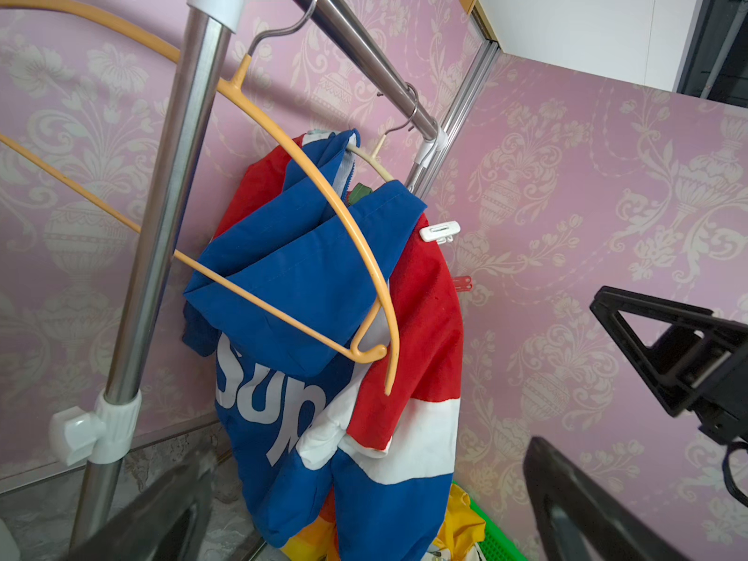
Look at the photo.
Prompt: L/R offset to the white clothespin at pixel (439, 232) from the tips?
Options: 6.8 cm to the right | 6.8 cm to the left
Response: 6.8 cm to the right

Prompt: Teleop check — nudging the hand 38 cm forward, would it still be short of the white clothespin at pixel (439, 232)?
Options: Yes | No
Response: No

